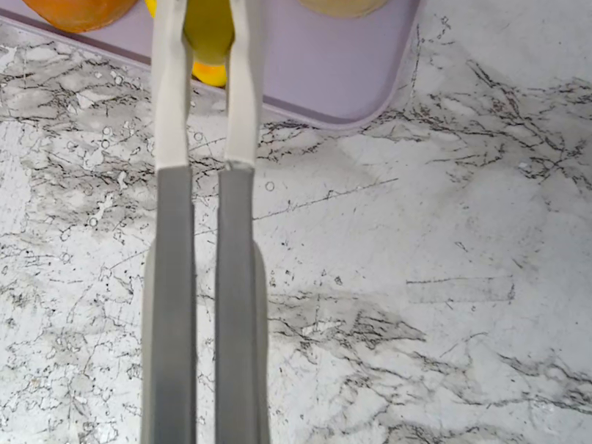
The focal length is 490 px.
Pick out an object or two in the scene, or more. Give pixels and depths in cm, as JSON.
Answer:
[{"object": "lilac tray", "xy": [329, 70], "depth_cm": 30.9}]

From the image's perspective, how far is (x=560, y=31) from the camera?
323mm

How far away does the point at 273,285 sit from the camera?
0.293m

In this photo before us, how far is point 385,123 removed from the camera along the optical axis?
309 mm

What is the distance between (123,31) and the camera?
0.305m

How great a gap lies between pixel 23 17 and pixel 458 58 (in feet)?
0.919

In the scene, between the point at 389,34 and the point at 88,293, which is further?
the point at 389,34

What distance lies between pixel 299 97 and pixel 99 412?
8.44 inches

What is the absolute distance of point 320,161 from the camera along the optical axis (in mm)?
304

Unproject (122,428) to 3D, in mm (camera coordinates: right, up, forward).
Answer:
(-103, -114, 277)

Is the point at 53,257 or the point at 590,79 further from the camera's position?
the point at 590,79

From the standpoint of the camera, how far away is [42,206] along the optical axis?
0.290m

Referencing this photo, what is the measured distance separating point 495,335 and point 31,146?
0.298 meters

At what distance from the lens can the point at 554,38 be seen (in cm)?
32.2

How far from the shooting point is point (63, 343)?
281mm

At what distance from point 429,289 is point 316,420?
9.5 cm

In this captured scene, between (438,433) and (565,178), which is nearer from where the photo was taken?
(438,433)

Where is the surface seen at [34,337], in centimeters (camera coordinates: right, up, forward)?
(-16.1, -6.7, 28.0)
